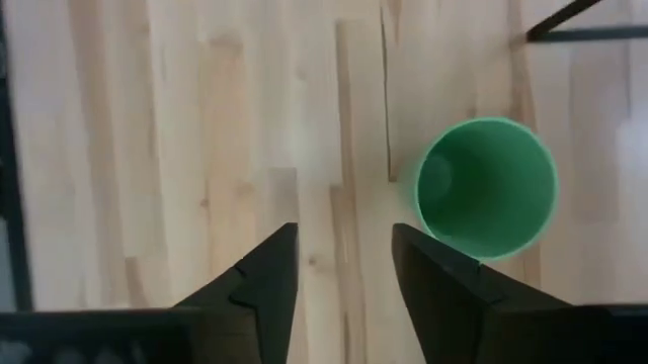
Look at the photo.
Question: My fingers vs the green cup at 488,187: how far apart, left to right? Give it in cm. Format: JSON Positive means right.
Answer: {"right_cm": 12.5}

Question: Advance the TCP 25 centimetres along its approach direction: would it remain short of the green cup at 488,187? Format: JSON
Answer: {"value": false}

